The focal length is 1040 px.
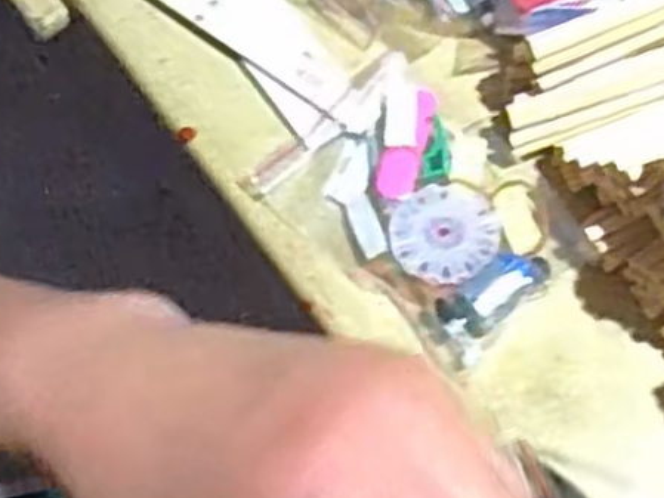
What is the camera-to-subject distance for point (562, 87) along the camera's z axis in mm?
387

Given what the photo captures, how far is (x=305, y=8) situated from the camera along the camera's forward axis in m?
0.441

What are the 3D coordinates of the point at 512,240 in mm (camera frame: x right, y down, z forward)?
(66, -3, 378)

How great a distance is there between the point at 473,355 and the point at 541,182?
0.075 metres

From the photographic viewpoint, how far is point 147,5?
44.7cm

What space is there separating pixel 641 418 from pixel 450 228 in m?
0.095

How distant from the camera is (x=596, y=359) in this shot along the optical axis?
36.7 cm

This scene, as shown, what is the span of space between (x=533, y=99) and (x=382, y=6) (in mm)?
86

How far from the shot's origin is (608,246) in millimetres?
367

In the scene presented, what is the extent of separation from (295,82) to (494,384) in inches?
5.76

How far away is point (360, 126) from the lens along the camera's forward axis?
0.409m

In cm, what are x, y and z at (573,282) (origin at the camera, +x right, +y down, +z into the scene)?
(8.9, 1.3, 38.1)

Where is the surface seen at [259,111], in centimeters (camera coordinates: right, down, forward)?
(-2.8, -5.5, 41.9)

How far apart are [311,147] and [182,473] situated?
0.207 m

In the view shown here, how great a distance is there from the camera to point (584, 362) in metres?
0.367

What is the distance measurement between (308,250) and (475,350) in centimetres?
7.3

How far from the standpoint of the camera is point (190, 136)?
424 mm

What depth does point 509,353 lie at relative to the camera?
1.211 ft
